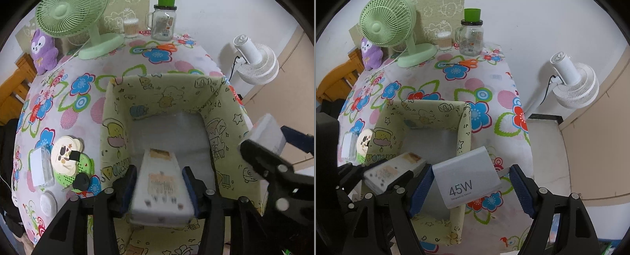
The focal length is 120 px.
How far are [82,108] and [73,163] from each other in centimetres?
12.2

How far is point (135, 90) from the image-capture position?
142 millimetres

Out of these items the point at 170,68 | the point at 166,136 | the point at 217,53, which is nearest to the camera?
the point at 166,136

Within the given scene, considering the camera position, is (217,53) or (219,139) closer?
(219,139)

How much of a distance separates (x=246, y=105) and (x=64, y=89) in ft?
4.945

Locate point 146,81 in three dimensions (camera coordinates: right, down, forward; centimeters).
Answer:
(-1.3, -6.5, 13.1)

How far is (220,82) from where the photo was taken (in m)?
0.137

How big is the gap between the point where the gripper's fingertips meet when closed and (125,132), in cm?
6.6

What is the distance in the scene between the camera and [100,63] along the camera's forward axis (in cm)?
27.4

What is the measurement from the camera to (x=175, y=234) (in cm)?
10.5

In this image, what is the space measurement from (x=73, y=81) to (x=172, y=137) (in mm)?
308

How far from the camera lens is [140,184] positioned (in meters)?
0.092

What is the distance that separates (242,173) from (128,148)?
15.2 centimetres

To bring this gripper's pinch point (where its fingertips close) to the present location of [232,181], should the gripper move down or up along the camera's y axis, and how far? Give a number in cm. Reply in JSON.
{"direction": "down", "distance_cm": 2.4}

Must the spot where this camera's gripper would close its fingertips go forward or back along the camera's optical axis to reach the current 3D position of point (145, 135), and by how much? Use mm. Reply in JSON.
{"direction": "forward", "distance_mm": 69}

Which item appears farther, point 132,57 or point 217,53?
point 217,53

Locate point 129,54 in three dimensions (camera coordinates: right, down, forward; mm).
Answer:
(-83, -242, 288)

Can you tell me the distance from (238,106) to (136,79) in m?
0.127

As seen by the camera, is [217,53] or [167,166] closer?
[167,166]

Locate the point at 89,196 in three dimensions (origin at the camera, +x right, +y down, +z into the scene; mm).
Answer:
(-122, 104, 169)

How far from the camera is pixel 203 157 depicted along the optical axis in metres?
0.192

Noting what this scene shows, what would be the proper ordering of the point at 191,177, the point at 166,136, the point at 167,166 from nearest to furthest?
the point at 191,177 < the point at 167,166 < the point at 166,136

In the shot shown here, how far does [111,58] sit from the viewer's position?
282 millimetres

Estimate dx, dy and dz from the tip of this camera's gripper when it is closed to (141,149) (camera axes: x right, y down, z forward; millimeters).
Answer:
(-28, -14, 62)

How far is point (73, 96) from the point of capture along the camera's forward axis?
0.234 m

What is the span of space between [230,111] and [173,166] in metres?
0.097

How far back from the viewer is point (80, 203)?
0.062 m
